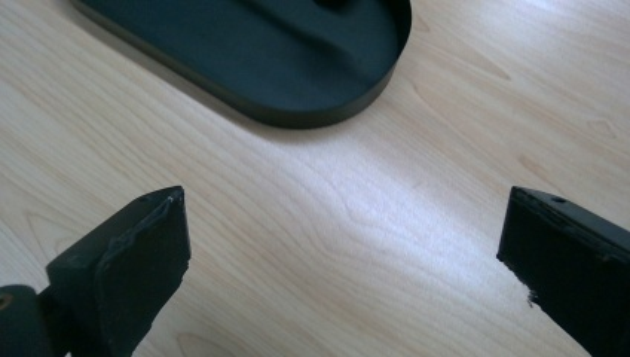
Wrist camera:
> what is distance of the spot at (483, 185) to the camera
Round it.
0.22 metres
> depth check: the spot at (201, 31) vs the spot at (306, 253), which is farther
The spot at (201, 31)
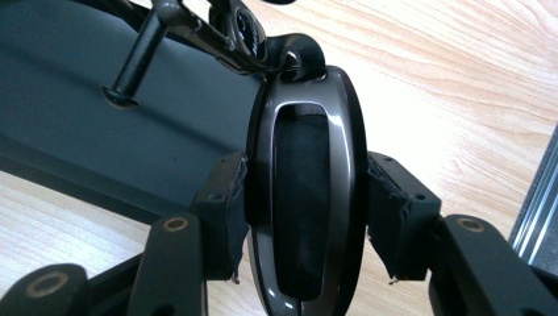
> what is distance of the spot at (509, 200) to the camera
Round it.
0.26 metres
